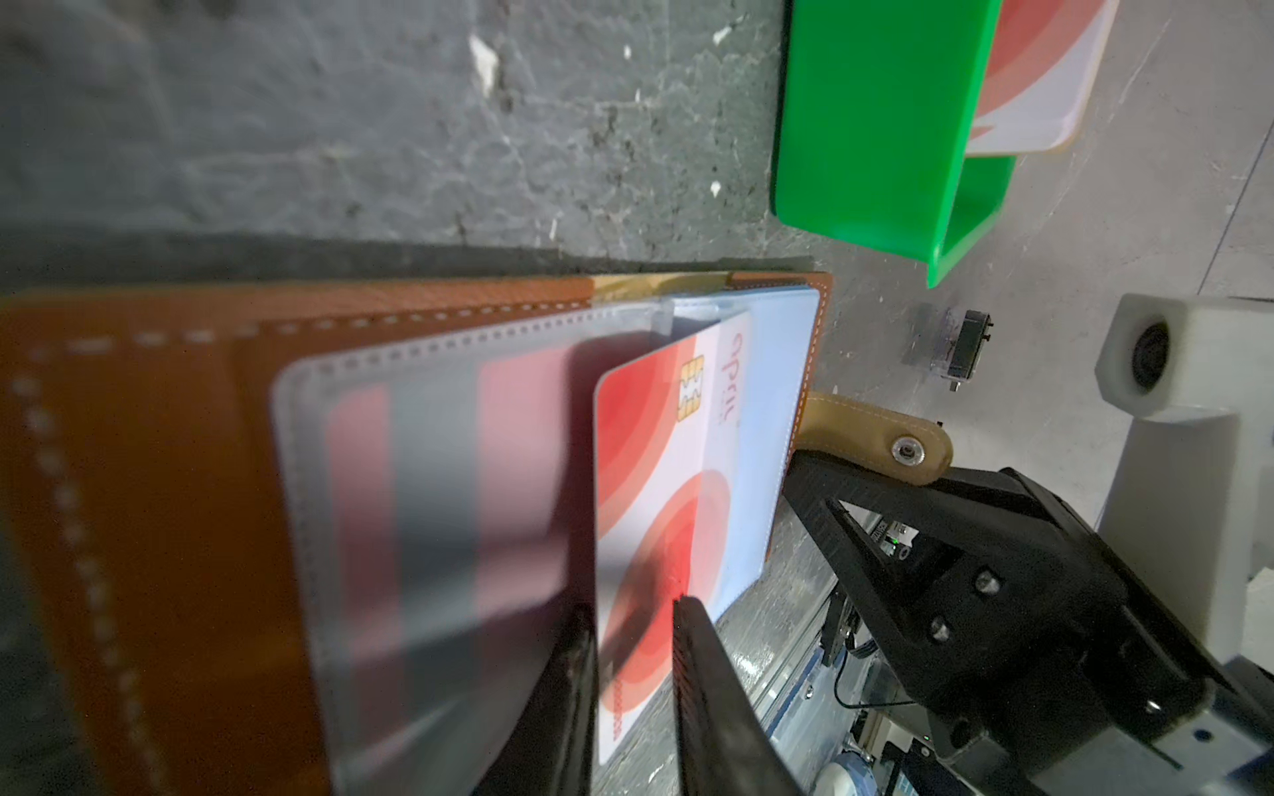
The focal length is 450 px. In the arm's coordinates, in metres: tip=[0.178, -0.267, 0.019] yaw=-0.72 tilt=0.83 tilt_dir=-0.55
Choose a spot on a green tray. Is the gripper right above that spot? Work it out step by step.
Green tray: pixel (878, 180)
Spot straight below the gripper: (625, 628)
Gap right in the picture ≈ 0.055 m
Gap up in the picture ≈ 0.084 m
Picture right, in the arm's axes = (cos(yaw), sin(yaw)) = (cos(-0.72), sin(-0.72)) = (0.752, -0.659)
Picture up, in the arm's axes = (-sin(yaw), cos(yaw)) = (0.659, 0.752)
Move = gap right × picture right + gap up × picture up = 0.055 × (0.752, -0.659) + 0.084 × (0.659, 0.752) = (0.097, 0.027) m
New position = tip + move = (0.178, -0.267) + (0.097, 0.027) = (0.275, -0.240) m
Length of the move = √(0.097² + 0.027²) = 0.101 m
Lined up (within 0.02 m)? 0.101 ≥ 0.02, so no
